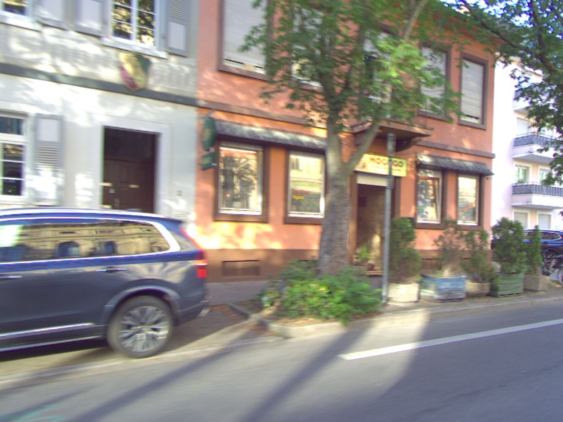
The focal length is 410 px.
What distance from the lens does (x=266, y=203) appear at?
10.9m

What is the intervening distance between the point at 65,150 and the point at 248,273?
16.4 ft

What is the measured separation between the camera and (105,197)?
35.8 feet

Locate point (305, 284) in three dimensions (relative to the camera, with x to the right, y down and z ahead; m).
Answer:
(0.40, 1.20, 7.02)

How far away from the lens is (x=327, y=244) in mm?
7550

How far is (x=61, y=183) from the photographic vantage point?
28.1 feet

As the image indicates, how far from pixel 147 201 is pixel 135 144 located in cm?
340

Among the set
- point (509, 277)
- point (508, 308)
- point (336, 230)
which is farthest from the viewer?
point (509, 277)

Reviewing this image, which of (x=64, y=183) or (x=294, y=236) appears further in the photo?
(x=294, y=236)

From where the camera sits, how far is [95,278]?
15.6 feet

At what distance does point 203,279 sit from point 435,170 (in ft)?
35.8

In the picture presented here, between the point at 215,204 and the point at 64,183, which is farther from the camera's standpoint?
the point at 215,204

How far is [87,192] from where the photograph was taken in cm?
880

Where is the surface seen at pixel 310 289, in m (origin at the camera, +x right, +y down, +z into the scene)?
(0.48, 1.26, 6.86)

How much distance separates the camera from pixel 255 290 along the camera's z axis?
30.5 ft

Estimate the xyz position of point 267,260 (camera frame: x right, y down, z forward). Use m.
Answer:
(-0.39, 1.27, 10.87)

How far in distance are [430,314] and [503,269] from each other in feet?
10.6

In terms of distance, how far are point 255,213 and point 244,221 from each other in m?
0.43

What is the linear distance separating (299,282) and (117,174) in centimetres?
650

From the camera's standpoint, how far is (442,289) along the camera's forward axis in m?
8.82

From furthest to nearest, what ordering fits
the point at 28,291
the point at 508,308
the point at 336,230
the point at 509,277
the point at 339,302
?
the point at 509,277
the point at 508,308
the point at 336,230
the point at 339,302
the point at 28,291

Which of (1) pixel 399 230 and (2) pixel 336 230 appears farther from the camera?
(1) pixel 399 230

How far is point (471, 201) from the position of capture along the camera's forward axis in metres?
15.2
